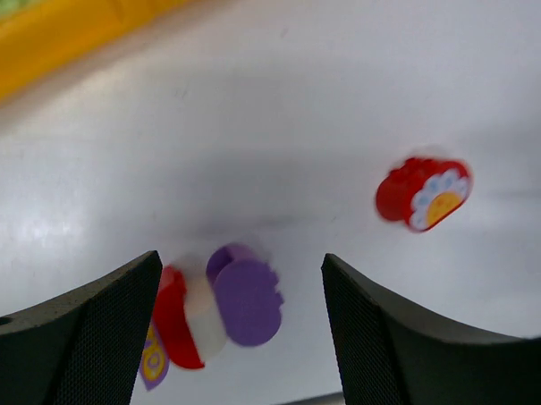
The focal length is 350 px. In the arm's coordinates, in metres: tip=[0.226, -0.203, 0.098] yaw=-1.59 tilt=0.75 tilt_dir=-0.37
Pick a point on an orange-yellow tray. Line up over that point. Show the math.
Orange-yellow tray: at (23, 45)
Spot straight below the gripper: (204, 219)
Offset right in the picture ≈ -0.086 m
Offset up in the picture ≈ 0.089 m
Picture right, in the arm's axes = (cos(yaw), sin(yaw)) = (cos(-1.59), sin(-1.59)) = (-0.019, -1.000)
Picture up, in the arm's axes = (-sin(yaw), cos(yaw)) = (1.000, -0.019)
Move = offset right * picture right + offset up * picture up = -0.086 * (-0.019, -1.000) + 0.089 * (1.000, -0.019) = (0.091, 0.084) m
Target = tip + move = (0.226, -0.203) + (0.091, 0.084) = (0.317, -0.119) m
Distance to move = sqrt(0.091^2 + 0.084^2) = 0.124 m
Lined up before the move (within 0.02 m)? 0.124 >= 0.02, so no
